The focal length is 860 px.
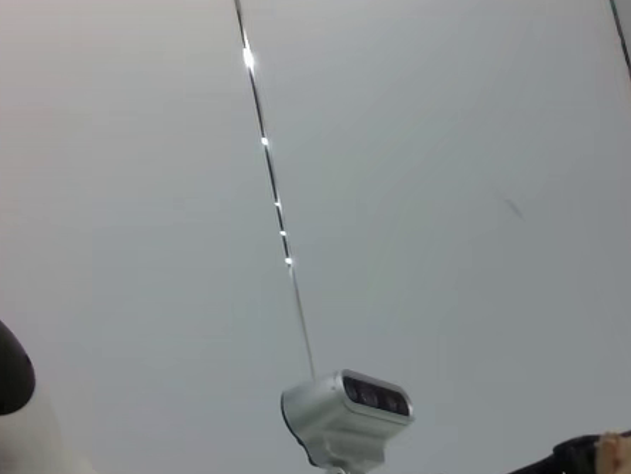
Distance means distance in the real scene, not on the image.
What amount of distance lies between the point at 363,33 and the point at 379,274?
254mm

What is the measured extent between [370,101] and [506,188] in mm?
167

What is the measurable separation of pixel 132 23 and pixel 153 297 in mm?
274

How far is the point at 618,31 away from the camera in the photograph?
930mm

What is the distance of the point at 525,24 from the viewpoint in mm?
919

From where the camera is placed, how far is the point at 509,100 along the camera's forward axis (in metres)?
0.901

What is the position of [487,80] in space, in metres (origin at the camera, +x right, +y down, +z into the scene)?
(0.181, -0.165, 0.903)

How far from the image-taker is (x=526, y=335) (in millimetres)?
853

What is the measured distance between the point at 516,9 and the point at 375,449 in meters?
0.552

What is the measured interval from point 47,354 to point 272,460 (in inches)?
8.97

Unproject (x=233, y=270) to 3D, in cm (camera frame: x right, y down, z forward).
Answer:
(-8.0, 3.2, 83.9)

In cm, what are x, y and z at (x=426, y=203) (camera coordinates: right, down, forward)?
(11.3, -3.4, 87.1)

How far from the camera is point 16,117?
0.847m

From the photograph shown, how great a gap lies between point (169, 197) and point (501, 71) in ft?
1.211

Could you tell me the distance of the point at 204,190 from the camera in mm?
852

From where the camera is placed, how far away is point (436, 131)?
34.92 inches

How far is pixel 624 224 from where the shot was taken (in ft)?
2.902

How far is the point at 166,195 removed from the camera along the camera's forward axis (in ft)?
2.780
